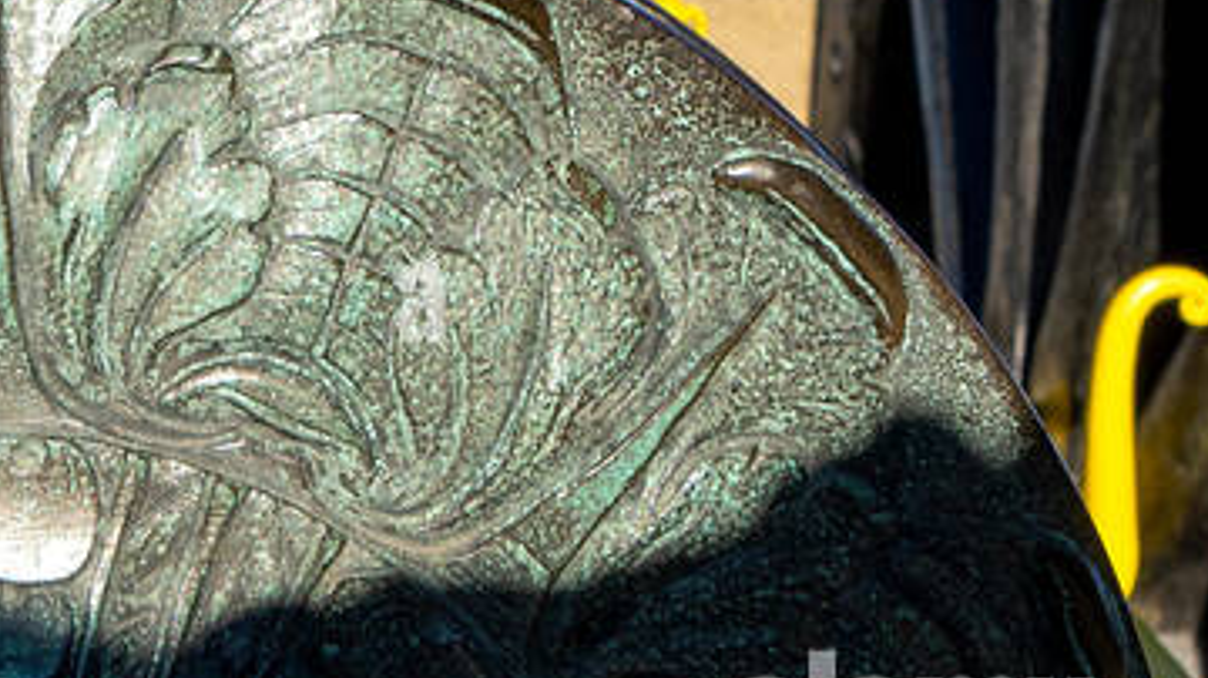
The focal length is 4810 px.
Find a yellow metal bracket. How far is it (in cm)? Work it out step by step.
Location: (1119, 401)
Endpoints: (1115, 585), (1166, 263)
Apparent span = √((1166 − 1115)² + (585 − 263)²) = 326 px
Actual span ≈ 11.3 cm
Distance = focal length × actual span ÷ apparent span = 4810 × 11.3 ÷ 326 = 166.7 cm
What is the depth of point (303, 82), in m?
0.884
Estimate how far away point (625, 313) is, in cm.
87.1
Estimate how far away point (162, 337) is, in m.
0.880
